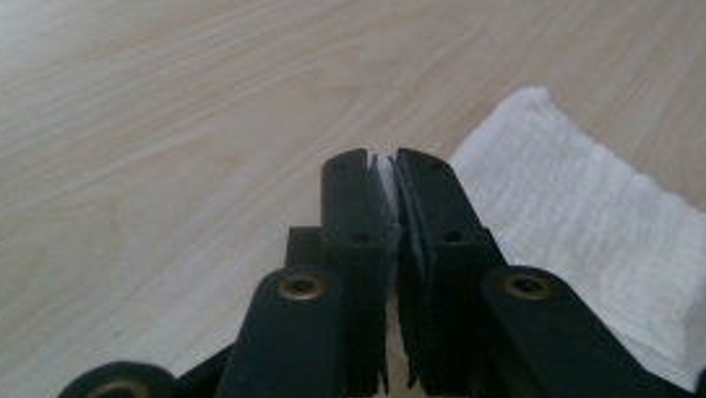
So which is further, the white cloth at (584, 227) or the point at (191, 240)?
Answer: the white cloth at (584, 227)
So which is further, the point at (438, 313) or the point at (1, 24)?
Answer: the point at (1, 24)
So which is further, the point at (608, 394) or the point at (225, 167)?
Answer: the point at (225, 167)
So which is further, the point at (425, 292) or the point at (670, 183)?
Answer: the point at (670, 183)
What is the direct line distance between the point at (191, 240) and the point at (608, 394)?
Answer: 18.0 centimetres
